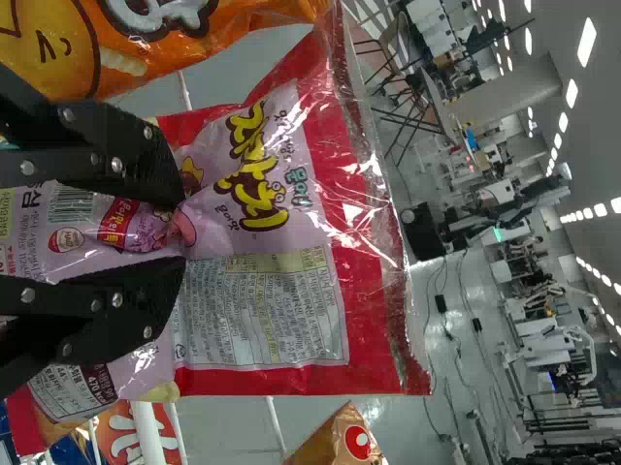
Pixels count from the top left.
From the lens, pixel (203,217) is about 16 cm away.
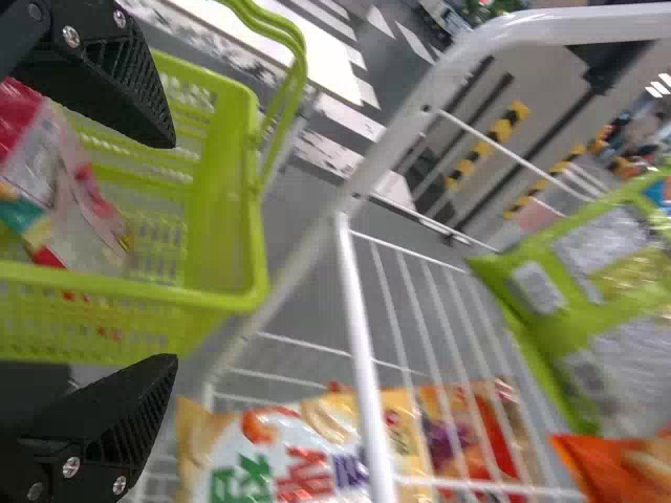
From the lens, pixel (413,415) is about 43 cm away.
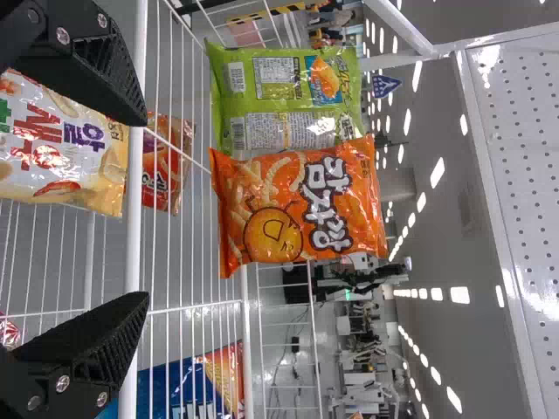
From the lens, pixel (282,215) is about 44 cm away.
